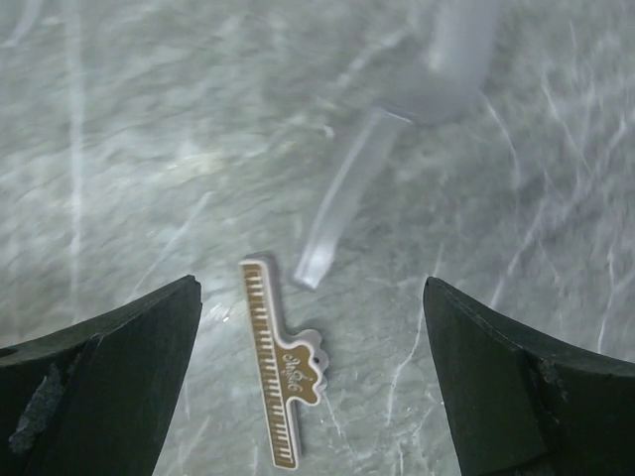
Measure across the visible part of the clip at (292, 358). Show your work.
Physical span ≈ 4.7 cm
Opposite edges: (257, 364), (325, 353)
Apparent span = √((325 - 257)² + (364 - 353)²) = 69 px
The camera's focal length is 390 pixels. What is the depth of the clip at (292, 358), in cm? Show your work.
Distance = focal length × physical span / apparent span = 390 × 4.7 / 69 = 26.6 cm
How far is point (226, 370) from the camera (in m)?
0.265
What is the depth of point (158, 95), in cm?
23.5
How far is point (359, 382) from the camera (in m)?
0.266
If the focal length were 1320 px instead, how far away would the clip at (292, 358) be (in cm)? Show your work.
Distance = focal length × physical span / apparent span = 1320 × 4.7 / 69 = 89.9 cm
